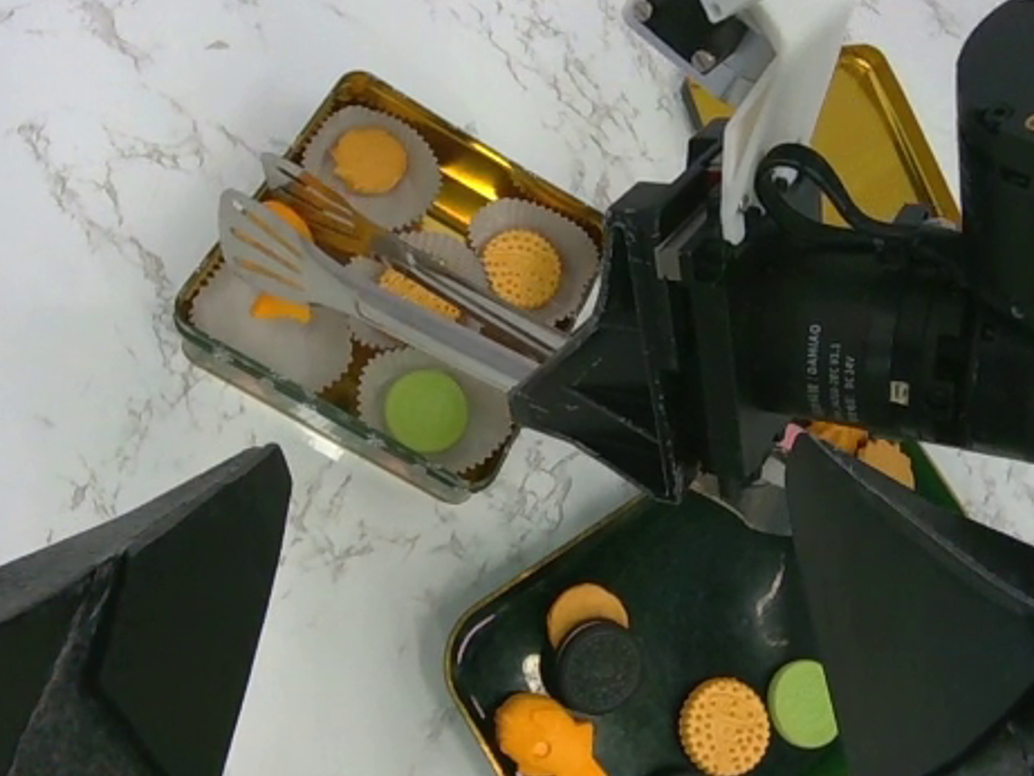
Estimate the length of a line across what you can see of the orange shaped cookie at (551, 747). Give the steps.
True span ≈ 3.6 cm
Edge pixels: (524, 775), (579, 719)
Span in pixels = √((579 - 524)² + (775 - 719)²) = 78 px
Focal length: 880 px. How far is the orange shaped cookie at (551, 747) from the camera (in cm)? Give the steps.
Depth = focal length · true span / span in pixels = 880 · 3.6 / 78 = 40.6 cm
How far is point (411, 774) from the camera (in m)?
0.415
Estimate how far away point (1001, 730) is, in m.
0.080
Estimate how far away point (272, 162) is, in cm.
43.8
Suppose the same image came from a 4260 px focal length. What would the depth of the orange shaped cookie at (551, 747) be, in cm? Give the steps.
Depth = focal length · true span / span in pixels = 4260 · 3.6 / 78 = 196.6 cm
